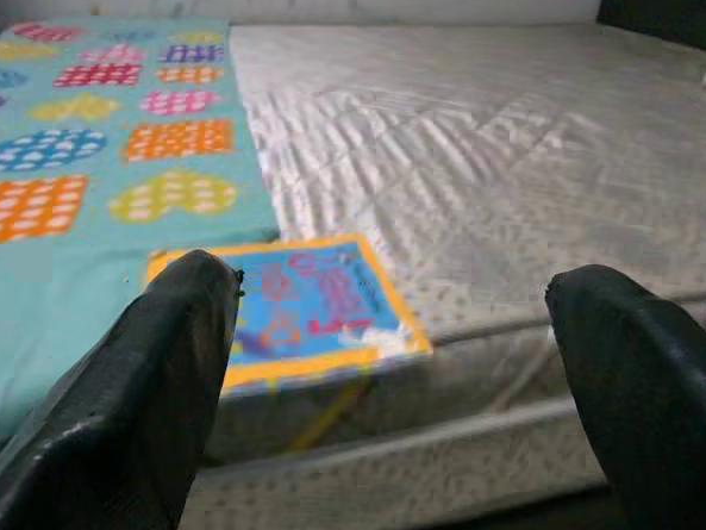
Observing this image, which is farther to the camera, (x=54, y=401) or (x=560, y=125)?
(x=560, y=125)

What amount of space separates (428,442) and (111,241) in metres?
0.319

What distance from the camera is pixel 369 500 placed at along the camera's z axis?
378mm

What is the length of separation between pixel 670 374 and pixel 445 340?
285mm

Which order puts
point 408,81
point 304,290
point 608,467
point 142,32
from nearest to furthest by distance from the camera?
1. point 608,467
2. point 304,290
3. point 408,81
4. point 142,32

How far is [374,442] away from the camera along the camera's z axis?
1.119ft

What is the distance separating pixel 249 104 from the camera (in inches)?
30.63

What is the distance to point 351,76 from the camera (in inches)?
36.96

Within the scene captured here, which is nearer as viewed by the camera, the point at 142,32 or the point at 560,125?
the point at 560,125

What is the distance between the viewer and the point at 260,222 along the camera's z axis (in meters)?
0.467

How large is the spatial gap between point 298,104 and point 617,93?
611 millimetres

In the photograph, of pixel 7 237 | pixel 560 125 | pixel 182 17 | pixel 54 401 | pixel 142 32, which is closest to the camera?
pixel 54 401

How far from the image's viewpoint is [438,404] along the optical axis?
345 millimetres

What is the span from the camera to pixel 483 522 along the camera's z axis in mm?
453

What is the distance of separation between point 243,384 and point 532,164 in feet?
1.563

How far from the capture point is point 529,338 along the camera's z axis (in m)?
0.357

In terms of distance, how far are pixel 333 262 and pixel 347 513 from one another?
0.199 meters

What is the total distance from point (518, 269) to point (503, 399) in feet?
0.386

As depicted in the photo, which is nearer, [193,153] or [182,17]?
[193,153]

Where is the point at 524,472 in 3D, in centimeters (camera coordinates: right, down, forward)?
(14.7, 17.8, 41.5)

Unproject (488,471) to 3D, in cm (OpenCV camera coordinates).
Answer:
(11.2, 16.9, 39.8)

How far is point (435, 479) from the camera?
0.383 m

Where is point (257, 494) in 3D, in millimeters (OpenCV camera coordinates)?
(-66, 159, 337)
